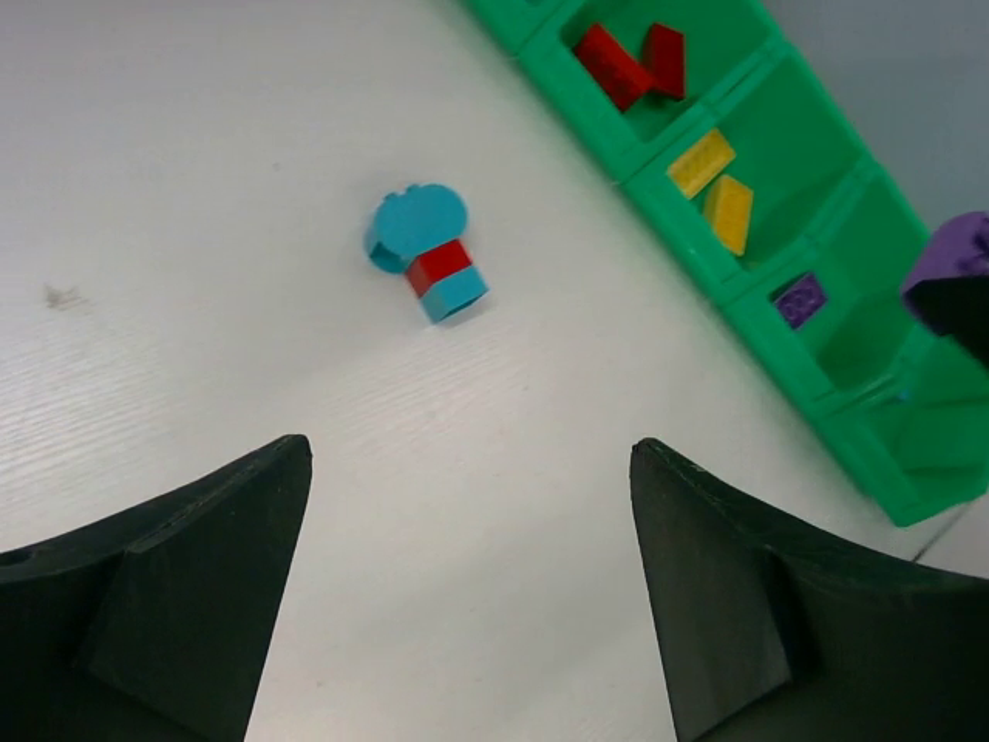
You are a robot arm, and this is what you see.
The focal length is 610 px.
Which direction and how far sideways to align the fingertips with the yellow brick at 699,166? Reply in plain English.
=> The lateral shift required before the jaws line up with the yellow brick at 699,166 is 6.9 inches right.
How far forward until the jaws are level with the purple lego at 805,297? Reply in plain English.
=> Depth-wise, along the approach, the purple lego at 805,297 lies in front of the fingers by 11.4 inches.
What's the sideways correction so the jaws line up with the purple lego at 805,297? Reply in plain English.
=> Seen from the wrist camera, the purple lego at 805,297 is offset from the fingertips by 10.5 inches right.
